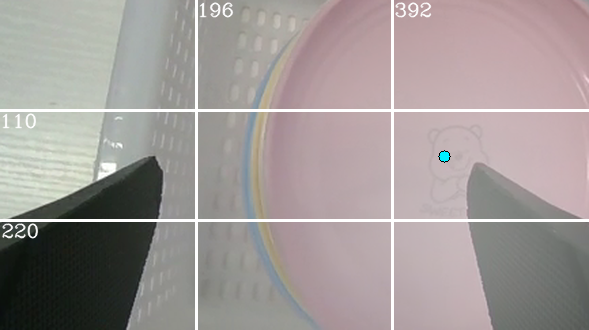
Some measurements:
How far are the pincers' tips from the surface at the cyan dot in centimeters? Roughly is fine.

~12 centimetres

